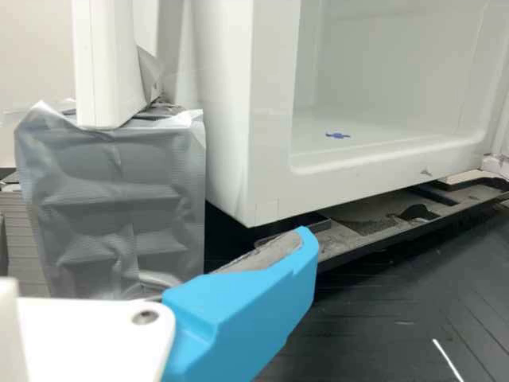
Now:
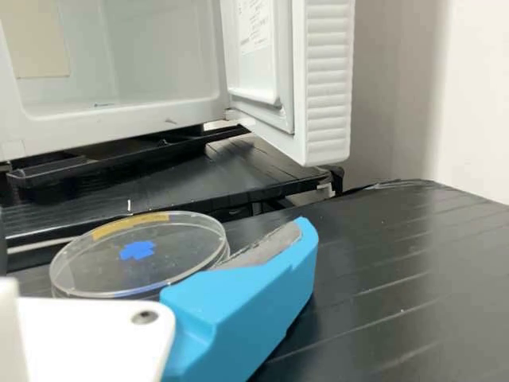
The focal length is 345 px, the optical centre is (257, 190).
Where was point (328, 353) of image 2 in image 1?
out of view
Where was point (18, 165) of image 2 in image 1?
[264, 229]
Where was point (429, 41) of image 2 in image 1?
out of view
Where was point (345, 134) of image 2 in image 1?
out of view
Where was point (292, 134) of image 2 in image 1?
out of view
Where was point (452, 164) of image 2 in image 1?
out of view
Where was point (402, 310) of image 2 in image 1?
out of view
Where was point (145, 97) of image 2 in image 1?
[351, 116]
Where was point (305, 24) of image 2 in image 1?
out of view
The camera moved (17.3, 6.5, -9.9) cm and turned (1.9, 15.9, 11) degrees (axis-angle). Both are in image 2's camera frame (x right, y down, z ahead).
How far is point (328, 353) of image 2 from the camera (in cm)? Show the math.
Same point in image 1: out of view, so can't triangulate
Depth by eye ≈ 12.5 cm
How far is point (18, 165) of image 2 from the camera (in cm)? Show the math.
Same point in image 1: (264, 229)
Lens distortion: small
Corrected for the turn = (264, 229) rotated by (-1.9, -15.9, -11) degrees = (176, 249)
Disparity in x = 176 - 18 = 158 px
Pixels from centre = 176 - 257 = -81 px
Depth = (focal length * move right - pixels from centre * move ahead) / disparity = (345 * 17.3 - (-81) * (-9.9)) / 158 = (5968.5 - 801.9) / 158 = 5166.6 / 158 = 32.7 cm
